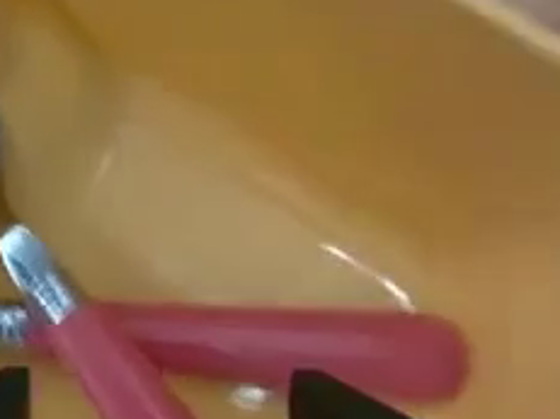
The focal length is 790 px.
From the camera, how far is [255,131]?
0.174 meters

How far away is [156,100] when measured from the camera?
0.175 m

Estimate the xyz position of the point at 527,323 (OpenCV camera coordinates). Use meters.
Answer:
(0.047, 0.023, 0.169)

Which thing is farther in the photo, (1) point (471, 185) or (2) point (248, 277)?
(2) point (248, 277)

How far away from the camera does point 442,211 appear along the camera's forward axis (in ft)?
0.556

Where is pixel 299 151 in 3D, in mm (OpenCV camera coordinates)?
(3, -12, 173)

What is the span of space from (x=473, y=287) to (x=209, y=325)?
5.7 centimetres

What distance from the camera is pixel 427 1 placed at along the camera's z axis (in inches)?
4.64

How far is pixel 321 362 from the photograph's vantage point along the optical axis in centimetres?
17.5

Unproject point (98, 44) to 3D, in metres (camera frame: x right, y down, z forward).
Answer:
(-0.039, -0.036, 0.168)

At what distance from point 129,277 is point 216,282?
0.064 ft

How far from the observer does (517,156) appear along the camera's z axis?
14.1 centimetres

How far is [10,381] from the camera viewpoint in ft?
0.306

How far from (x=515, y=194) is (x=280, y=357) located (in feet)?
0.186

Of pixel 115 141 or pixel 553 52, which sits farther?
pixel 115 141

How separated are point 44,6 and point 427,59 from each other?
8.0 centimetres

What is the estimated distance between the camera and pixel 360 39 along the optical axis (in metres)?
0.131

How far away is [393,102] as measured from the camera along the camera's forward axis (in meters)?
0.143

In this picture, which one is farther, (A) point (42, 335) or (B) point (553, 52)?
(A) point (42, 335)

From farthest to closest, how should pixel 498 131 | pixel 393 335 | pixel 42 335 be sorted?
pixel 393 335 → pixel 42 335 → pixel 498 131

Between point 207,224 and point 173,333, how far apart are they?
0.087 ft

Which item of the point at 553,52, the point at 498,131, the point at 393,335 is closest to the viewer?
the point at 553,52

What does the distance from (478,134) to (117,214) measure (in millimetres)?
76
